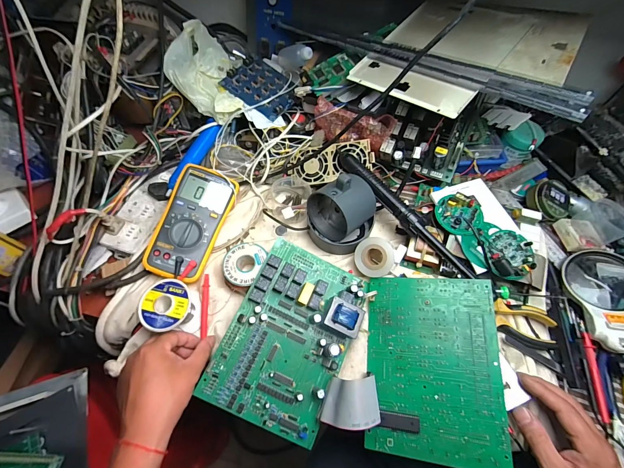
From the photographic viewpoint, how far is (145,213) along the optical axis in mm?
502

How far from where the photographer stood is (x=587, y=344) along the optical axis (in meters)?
0.406

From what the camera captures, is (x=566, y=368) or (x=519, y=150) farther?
(x=519, y=150)

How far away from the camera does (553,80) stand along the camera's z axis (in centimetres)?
37.4

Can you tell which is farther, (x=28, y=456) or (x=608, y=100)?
(x=608, y=100)

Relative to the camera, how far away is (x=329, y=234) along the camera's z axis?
18.42 inches

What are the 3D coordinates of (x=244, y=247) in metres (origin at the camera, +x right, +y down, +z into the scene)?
(-0.103, 0.021, 0.448)

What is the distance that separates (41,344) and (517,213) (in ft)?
3.274

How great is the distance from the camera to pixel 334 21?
0.542 meters

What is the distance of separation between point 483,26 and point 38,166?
774 millimetres

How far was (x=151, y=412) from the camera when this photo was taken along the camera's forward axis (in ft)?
1.023

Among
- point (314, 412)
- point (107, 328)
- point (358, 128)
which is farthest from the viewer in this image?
point (358, 128)

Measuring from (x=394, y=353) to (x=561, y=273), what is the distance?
0.298m

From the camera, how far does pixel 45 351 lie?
2.244 ft

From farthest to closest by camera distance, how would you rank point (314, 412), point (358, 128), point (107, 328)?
point (358, 128), point (107, 328), point (314, 412)

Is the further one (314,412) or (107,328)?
(107,328)

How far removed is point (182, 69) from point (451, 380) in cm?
62.8

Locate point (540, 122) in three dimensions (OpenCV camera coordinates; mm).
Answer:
(418, -204, 544)

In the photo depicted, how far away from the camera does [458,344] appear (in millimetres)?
381

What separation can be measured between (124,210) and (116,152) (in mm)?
99

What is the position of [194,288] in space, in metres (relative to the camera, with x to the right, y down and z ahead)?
(-0.178, 0.082, 0.447)

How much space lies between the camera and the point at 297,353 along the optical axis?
1.307 feet

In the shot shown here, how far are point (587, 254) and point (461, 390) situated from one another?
33.9 cm
